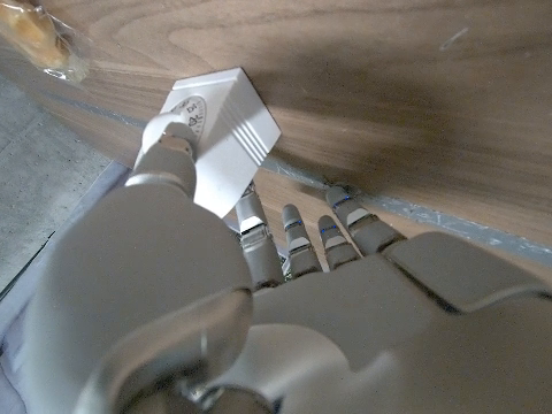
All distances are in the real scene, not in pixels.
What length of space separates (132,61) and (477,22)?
17.7 centimetres

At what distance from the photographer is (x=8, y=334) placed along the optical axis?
58.7 cm

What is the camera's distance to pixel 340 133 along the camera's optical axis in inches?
4.60

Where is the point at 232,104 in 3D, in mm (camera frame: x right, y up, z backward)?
(-19, 42, -115)

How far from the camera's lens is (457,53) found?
0.07m

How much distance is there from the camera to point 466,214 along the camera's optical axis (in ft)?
0.37

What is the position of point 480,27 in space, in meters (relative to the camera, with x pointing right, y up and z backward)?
(0.050, 0.040, -0.063)

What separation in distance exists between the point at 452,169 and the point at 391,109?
0.109 feet

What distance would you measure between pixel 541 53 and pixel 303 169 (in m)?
0.11

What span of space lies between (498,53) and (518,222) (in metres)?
0.07

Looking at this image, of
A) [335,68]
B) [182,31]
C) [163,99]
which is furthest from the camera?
[163,99]

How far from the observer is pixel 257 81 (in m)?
0.12

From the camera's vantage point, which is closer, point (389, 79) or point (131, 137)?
point (389, 79)

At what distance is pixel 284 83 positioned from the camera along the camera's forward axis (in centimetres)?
11.1

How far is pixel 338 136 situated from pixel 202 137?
0.198 feet

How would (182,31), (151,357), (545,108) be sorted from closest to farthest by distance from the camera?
(151,357) → (545,108) → (182,31)

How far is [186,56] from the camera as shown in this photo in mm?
132

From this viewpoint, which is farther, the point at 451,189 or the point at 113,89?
the point at 113,89

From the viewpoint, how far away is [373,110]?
9.9cm

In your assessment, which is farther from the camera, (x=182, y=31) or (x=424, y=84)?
(x=182, y=31)

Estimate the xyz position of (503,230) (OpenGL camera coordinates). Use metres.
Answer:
(0.098, -0.009, -0.109)

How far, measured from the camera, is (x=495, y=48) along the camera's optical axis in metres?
0.07

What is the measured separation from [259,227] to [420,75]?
95 millimetres
